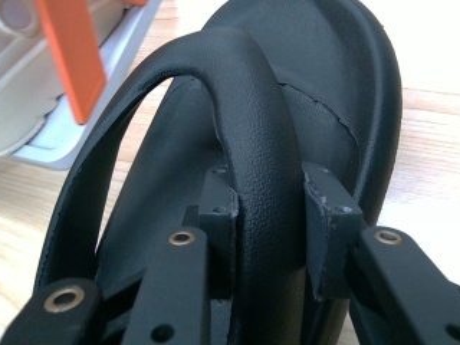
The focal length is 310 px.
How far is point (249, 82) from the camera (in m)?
0.088
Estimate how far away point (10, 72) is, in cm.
19.5
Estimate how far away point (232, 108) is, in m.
0.087
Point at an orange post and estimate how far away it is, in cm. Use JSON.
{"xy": [65, 16], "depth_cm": 18.2}
